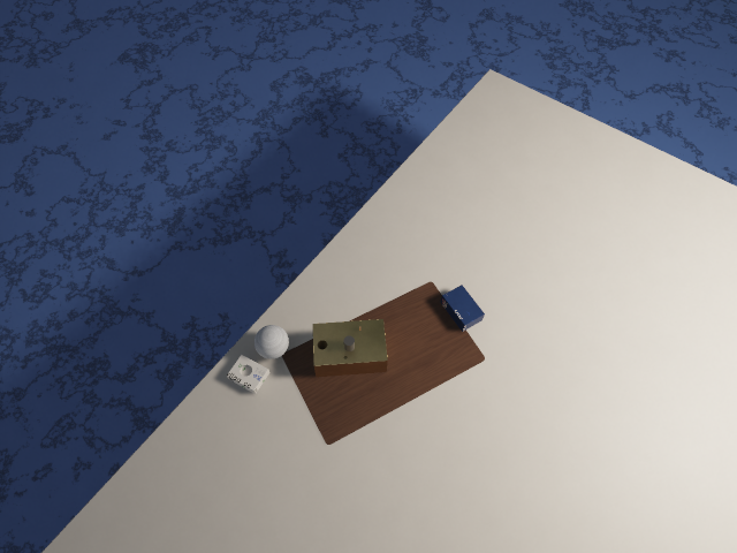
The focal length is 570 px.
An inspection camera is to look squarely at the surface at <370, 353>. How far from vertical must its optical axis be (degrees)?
approx. 0 degrees
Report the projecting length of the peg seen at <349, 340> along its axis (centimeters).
approx. 2.8 centimetres
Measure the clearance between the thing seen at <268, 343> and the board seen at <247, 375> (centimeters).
approx. 1.5 centimetres
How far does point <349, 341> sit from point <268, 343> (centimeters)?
approx. 15.6 centimetres
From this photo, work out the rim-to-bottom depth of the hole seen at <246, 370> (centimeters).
approx. 1.0 centimetres
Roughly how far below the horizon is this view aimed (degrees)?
approx. 60 degrees
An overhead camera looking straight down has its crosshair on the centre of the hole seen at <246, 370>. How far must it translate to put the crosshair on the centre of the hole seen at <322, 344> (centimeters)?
approx. 15.3 centimetres
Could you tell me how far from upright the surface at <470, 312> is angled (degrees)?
approx. 89 degrees
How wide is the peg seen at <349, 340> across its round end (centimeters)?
approx. 2.0 centimetres
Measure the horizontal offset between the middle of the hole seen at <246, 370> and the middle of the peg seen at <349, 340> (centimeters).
approx. 20.3 centimetres
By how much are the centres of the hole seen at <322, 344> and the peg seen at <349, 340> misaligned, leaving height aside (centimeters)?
approx. 5.2 centimetres
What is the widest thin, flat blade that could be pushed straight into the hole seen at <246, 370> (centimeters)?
approx. 2.3 centimetres
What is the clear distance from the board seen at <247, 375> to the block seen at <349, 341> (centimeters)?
approx. 9.0 centimetres
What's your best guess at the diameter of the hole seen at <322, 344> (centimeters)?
approx. 1.9 centimetres
